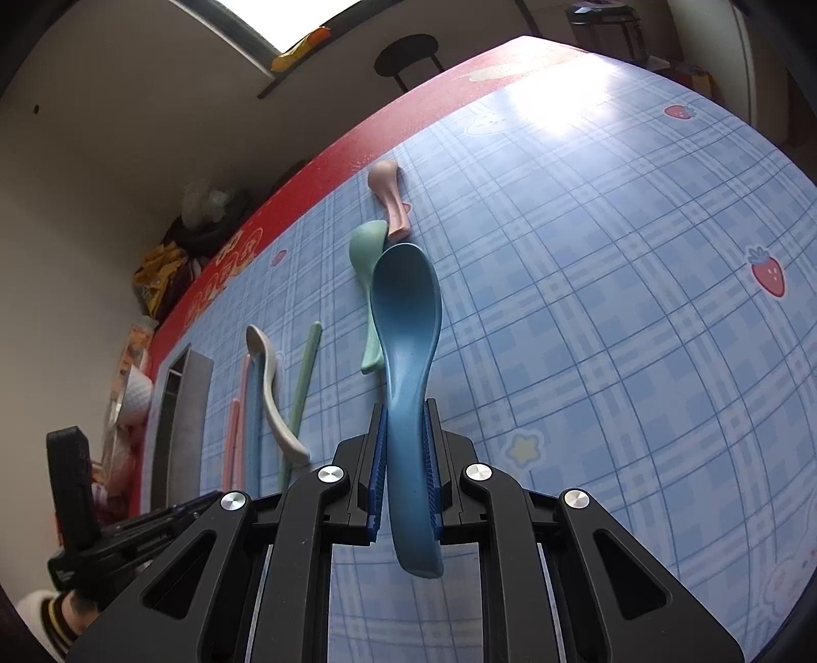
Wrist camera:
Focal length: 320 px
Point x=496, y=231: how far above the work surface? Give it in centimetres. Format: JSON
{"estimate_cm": 0.0}
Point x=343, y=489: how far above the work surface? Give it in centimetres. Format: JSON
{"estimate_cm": 7.6}
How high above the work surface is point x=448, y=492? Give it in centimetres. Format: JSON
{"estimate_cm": 6.2}
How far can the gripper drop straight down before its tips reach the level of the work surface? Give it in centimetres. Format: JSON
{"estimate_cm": 2.7}
